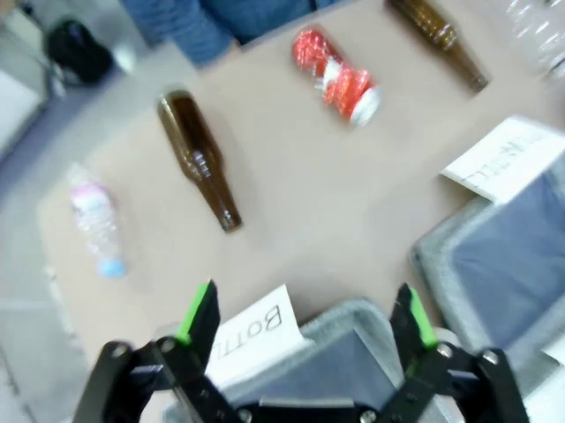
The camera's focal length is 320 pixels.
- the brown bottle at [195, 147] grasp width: 48 mm.
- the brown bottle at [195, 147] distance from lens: 369 mm.
